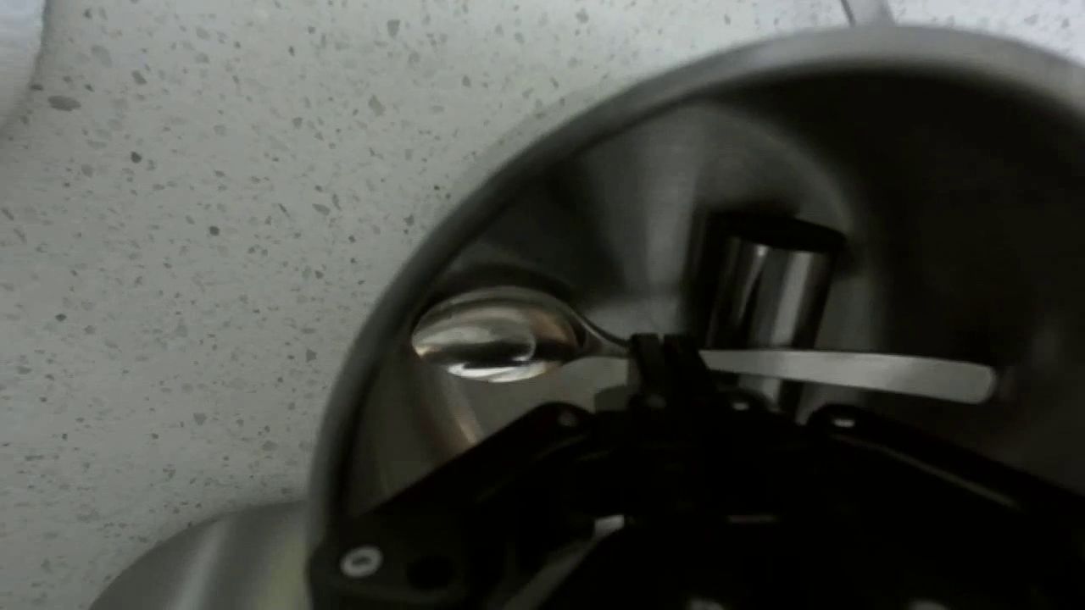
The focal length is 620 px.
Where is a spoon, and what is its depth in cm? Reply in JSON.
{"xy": [503, 333], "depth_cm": 18.7}
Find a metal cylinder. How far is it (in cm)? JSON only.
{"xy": [774, 251], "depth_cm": 17.4}
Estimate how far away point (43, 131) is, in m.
0.170
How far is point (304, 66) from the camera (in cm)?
17.0
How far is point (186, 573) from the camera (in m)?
0.195
